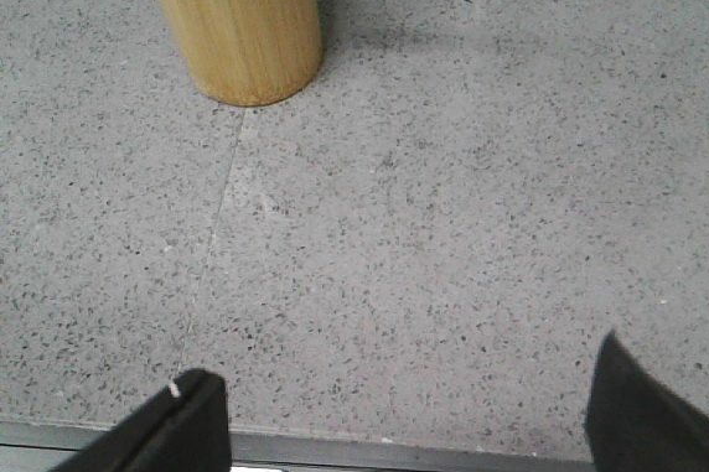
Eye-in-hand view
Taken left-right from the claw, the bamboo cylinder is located 8 cm to the left.
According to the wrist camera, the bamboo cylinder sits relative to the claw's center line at 7 cm up.
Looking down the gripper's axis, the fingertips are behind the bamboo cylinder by 21 cm.
